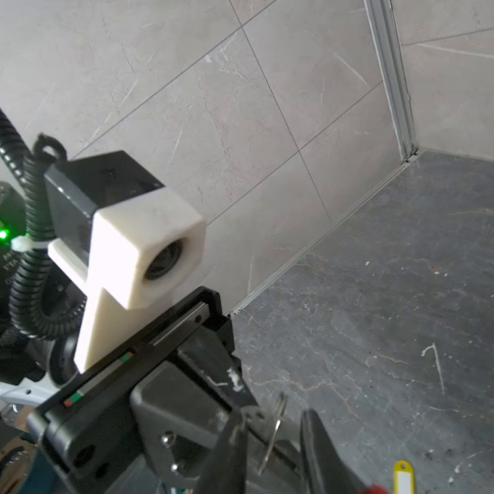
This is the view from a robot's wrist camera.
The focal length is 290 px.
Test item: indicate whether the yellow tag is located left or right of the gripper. Right
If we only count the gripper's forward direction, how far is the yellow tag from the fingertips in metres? Approx. 0.132 m
